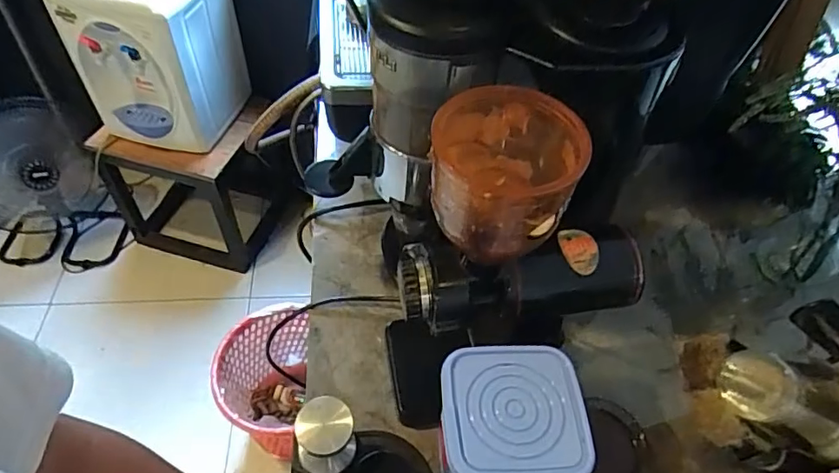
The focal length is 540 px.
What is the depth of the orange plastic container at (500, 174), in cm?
39.2
